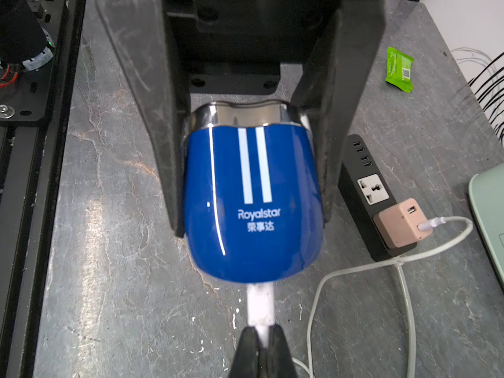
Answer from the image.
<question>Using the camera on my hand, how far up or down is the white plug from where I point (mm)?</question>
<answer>up by 15 millimetres</answer>
